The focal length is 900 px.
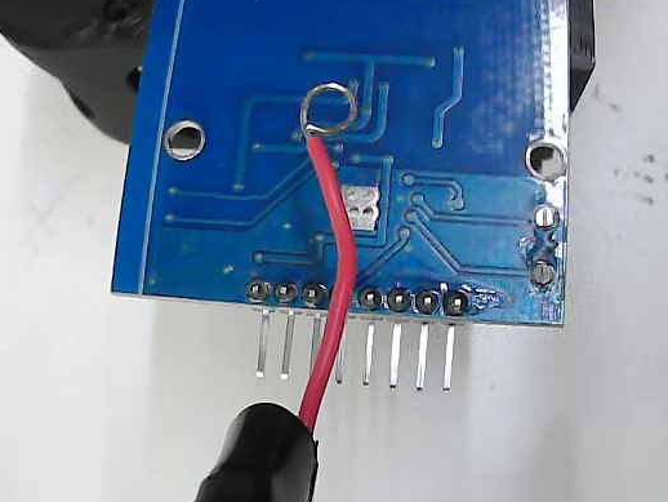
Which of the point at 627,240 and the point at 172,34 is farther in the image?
the point at 627,240

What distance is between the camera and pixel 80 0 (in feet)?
0.629

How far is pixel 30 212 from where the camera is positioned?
261mm

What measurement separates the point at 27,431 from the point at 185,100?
0.127 metres

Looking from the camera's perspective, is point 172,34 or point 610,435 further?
point 610,435

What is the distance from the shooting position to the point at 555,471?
0.749 ft

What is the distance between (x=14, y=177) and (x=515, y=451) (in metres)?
0.172

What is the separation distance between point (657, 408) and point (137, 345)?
14.8 centimetres

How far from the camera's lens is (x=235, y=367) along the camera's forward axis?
0.801 feet

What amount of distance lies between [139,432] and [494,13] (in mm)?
150

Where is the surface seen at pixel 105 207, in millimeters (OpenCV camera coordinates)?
(-69, -13, 259)

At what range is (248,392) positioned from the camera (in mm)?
242

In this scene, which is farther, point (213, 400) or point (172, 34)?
point (213, 400)

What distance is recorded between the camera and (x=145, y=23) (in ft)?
0.618

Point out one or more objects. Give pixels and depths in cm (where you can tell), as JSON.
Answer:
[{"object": "circuit board", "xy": [450, 8], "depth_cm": 17.6}, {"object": "ring terminal", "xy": [329, 109]}]

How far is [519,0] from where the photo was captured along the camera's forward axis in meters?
0.175

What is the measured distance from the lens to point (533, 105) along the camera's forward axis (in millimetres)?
170

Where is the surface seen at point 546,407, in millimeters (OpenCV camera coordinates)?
(57, 42, 232)
